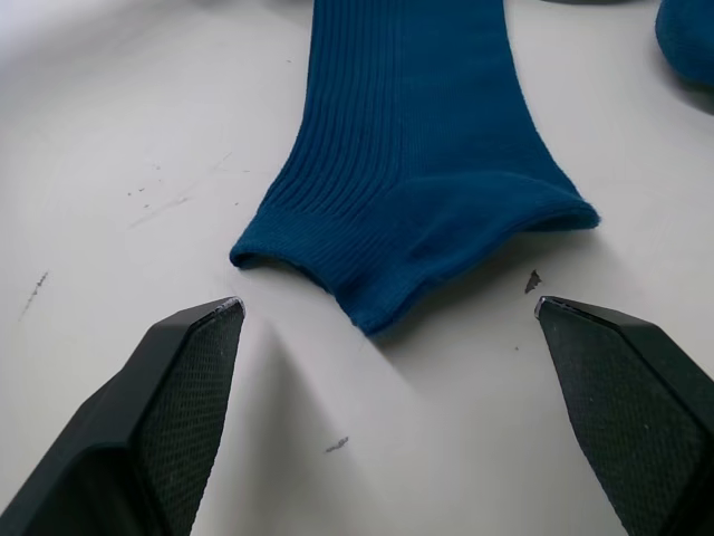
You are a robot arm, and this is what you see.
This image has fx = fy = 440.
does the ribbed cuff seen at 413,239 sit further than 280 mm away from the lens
no

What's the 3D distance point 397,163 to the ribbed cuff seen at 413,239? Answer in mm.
33 mm

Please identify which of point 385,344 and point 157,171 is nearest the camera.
point 385,344

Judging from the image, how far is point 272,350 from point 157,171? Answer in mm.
89 mm

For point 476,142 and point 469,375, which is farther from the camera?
point 476,142

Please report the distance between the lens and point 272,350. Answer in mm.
109 mm

